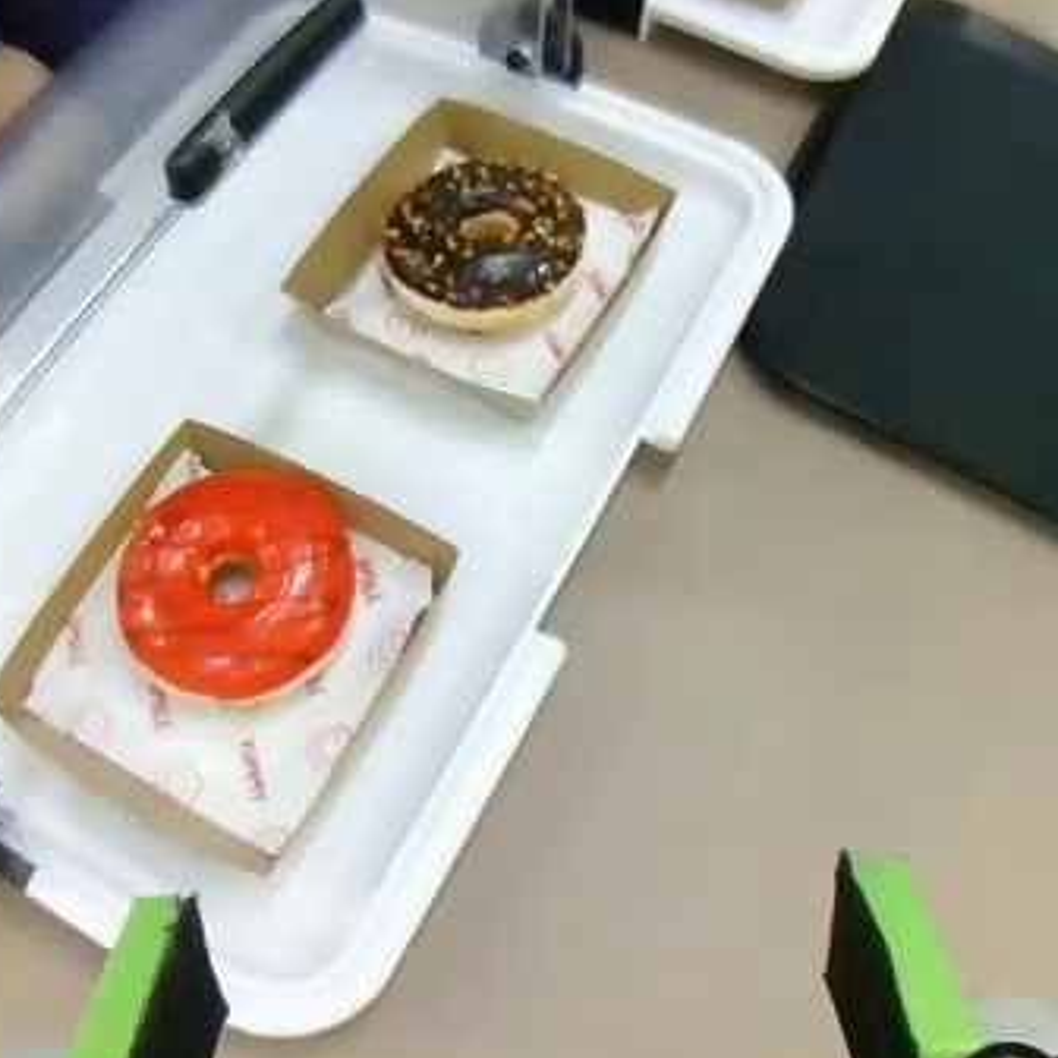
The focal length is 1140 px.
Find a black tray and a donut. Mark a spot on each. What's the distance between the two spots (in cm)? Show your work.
Black tray: pixel (1006, 278), depth: about 53.6 cm
Donut: pixel (237, 590), depth: about 45.0 cm
Gap in the image plane: about 40.6 cm
Depth gap = 53.6 - 45.0 = 8.6 cm
Straight-line distance = sqrt(gap in the image plane^2 + depth gap^2) = sqrt(40.6^2 + 8.6^2) = 41.5 cm
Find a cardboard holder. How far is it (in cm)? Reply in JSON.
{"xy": [215, 448], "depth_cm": 45.8}
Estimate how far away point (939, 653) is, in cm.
45.1
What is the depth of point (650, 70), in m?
0.589
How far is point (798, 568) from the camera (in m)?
0.466
